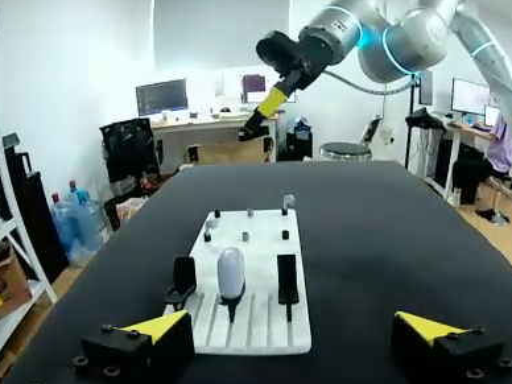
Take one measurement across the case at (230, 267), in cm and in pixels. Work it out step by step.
Real size ≈ 5.8 cm
Edge pixels: (230, 247), (230, 304)
Size in pixels = 304 - 247 = 57 px
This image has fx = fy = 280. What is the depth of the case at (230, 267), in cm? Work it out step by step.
Depth = focal length · real size / size in pixels = 280 · 5.8 / 57 = 28.5 cm
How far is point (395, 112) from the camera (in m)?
2.86
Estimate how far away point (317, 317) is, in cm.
28.2
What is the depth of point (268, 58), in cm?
40.3
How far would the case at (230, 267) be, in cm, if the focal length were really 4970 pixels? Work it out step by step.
Depth = focal length · real size / size in pixels = 4970 · 5.8 / 57 = 505.7 cm
